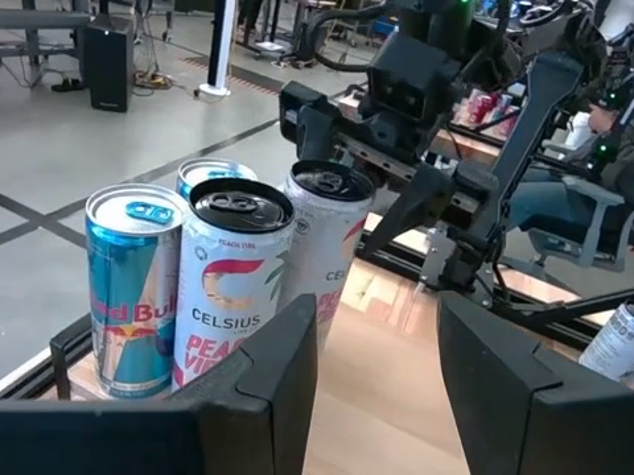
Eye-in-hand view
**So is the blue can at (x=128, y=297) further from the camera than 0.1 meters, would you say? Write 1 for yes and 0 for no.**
1

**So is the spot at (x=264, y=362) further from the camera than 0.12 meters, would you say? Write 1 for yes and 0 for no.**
0

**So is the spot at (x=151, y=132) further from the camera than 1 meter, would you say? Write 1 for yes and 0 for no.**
1

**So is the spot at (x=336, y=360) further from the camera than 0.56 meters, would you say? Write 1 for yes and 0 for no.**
0

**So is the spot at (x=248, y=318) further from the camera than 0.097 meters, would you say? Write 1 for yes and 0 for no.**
1

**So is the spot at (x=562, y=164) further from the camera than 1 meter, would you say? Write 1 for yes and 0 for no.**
1

